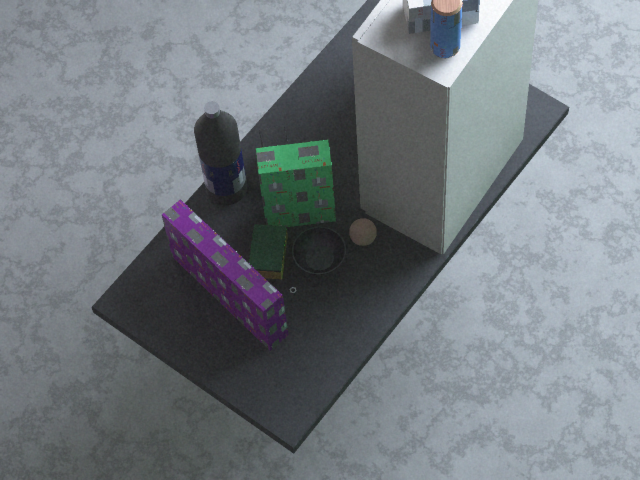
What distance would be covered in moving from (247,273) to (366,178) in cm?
32.7

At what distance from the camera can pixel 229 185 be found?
11.601ft

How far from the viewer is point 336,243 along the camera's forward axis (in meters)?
3.53

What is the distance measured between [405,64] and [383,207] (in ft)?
1.83

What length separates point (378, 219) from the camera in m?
3.57

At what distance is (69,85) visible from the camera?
15.034 ft

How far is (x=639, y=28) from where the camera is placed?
4.59 metres

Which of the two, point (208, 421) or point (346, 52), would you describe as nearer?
point (346, 52)

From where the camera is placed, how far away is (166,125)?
4.51 metres

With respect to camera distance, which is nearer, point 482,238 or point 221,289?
point 221,289

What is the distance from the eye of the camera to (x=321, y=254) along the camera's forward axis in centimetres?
353.4

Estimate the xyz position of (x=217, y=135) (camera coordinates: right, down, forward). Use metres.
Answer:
(-0.203, -0.207, 3.385)

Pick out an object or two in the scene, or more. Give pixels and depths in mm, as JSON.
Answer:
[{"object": "sponge", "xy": [268, 250], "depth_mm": 3504}, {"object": "bottle", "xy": [220, 155], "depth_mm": 3428}]

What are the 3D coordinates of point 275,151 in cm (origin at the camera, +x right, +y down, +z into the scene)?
(-8.8, -17.6, 339.4)

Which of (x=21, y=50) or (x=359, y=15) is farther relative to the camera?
(x=21, y=50)

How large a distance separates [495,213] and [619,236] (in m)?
0.32

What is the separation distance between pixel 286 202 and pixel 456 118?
1.663 ft

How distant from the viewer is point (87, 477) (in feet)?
13.28
